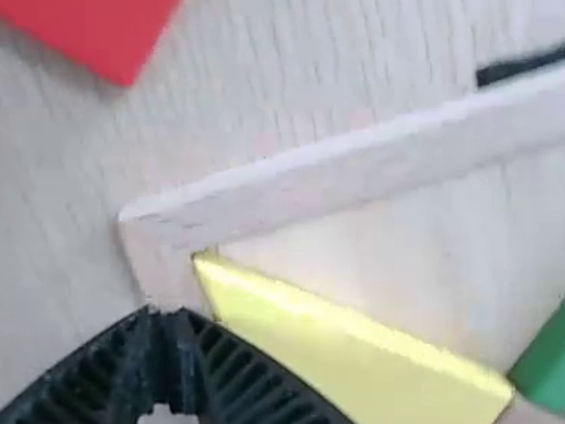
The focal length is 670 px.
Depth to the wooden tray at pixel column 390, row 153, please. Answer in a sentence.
The wooden tray at pixel column 390, row 153 is at a depth of 122 mm.
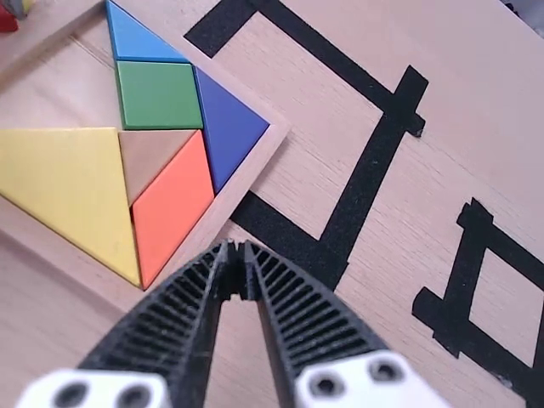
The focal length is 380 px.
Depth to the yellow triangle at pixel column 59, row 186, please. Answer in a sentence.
The yellow triangle at pixel column 59, row 186 is at a depth of 152 mm.
